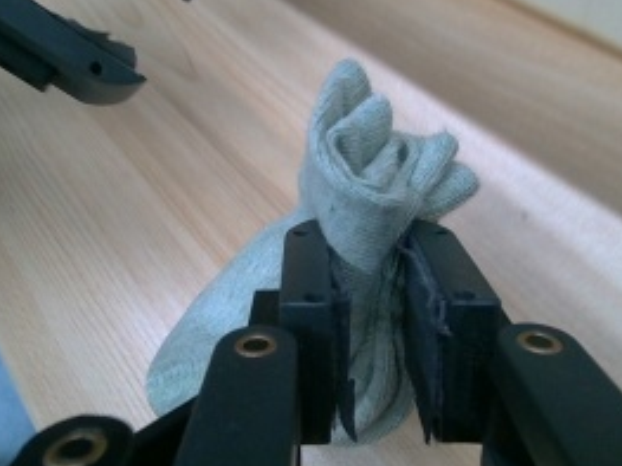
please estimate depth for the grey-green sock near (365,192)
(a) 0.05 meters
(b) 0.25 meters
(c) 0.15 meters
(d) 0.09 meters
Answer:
d
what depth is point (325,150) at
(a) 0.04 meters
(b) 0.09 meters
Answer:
b
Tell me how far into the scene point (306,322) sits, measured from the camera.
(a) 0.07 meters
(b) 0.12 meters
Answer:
a
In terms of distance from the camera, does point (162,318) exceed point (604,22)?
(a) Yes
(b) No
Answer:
a
